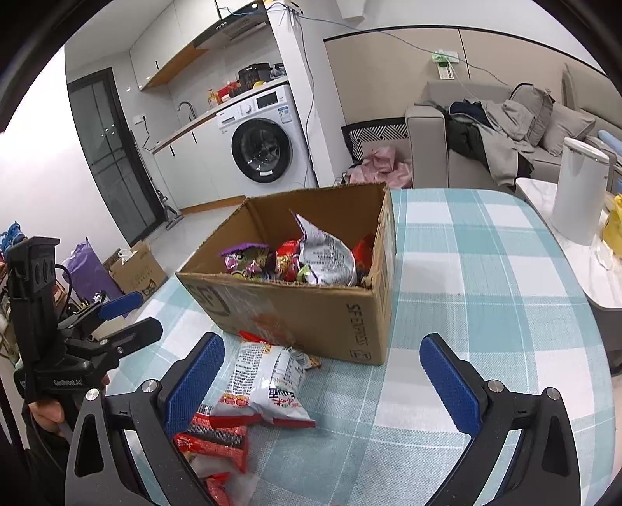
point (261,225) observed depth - 40.2 cm.
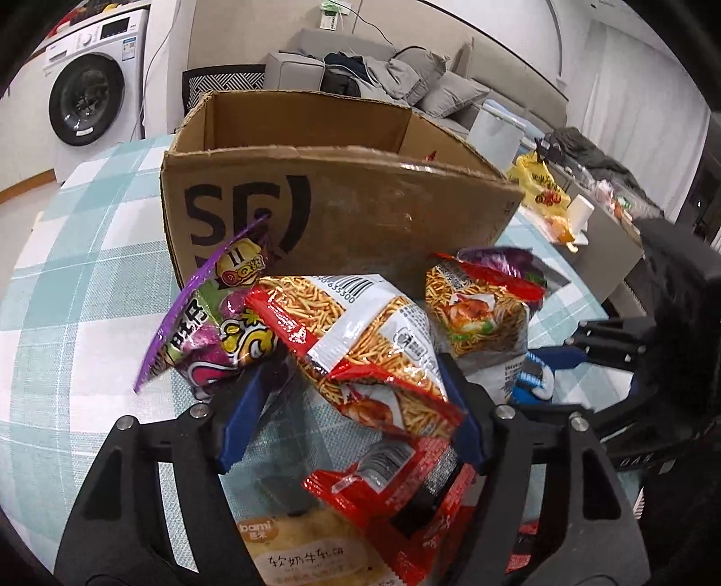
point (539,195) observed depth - 90.7 cm.
